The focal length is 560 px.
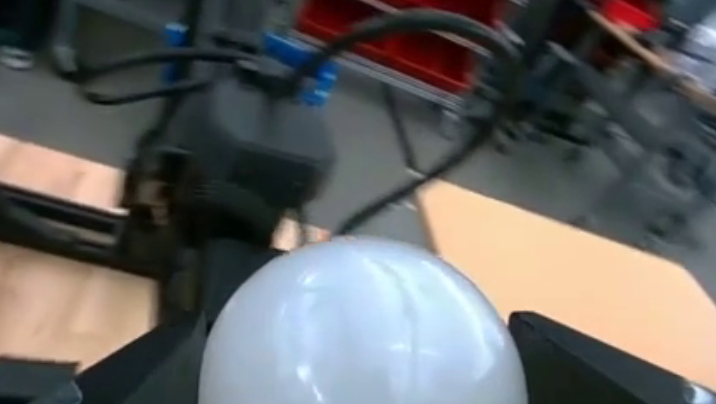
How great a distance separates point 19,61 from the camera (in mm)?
1977

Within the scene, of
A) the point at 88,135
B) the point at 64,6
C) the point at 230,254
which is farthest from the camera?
the point at 64,6

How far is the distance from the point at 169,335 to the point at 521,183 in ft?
10.23

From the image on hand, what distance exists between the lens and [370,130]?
2.88 metres

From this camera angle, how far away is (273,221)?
0.23m

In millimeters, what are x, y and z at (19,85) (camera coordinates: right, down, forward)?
(-1192, -412, 1881)

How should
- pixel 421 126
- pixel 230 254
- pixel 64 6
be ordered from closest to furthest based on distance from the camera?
pixel 230 254 → pixel 64 6 → pixel 421 126

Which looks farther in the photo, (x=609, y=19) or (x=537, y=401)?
(x=609, y=19)

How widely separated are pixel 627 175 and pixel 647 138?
21.6 cm

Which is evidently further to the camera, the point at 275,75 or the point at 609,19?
the point at 609,19

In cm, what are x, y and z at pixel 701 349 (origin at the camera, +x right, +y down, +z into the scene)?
(57.7, 25.1, 97.9)

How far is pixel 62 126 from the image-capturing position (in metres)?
1.83

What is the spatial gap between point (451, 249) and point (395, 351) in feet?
2.55

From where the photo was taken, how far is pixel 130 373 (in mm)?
72

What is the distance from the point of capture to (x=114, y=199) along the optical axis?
606 millimetres

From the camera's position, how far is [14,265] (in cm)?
50.9

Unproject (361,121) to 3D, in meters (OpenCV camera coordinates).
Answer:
(0.009, -0.406, 2.901)

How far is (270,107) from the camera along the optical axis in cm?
23.5

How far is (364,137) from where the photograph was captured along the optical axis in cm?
280.5

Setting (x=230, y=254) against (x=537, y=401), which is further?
(x=230, y=254)

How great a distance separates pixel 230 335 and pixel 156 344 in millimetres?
13

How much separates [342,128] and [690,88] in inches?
66.79

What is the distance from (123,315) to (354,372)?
19.96 inches
